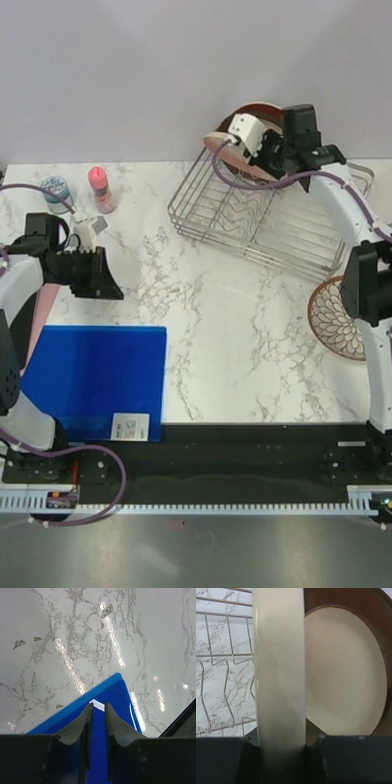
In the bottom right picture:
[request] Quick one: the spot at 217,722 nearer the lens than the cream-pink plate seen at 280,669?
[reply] no
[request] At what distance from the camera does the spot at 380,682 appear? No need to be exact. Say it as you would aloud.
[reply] sixteen centimetres
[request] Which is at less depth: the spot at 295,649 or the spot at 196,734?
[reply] the spot at 295,649
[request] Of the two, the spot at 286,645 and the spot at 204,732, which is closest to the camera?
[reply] the spot at 286,645
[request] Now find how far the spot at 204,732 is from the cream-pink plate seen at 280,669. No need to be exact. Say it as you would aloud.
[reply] twenty-four centimetres
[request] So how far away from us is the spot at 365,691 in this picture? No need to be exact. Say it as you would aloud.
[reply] seventeen centimetres
